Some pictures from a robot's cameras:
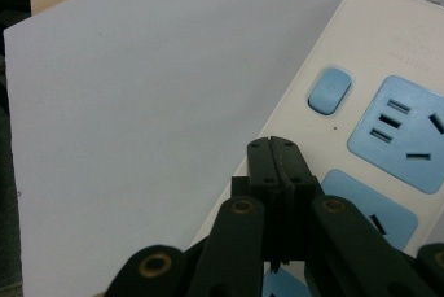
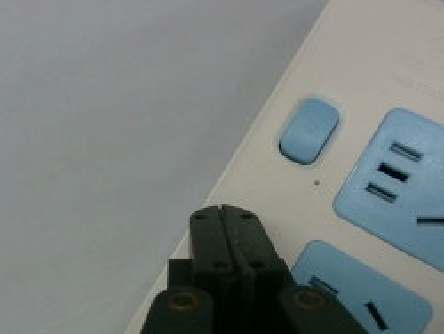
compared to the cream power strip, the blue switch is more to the left in this shot.
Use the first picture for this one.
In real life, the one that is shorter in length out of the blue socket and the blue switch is the blue switch.
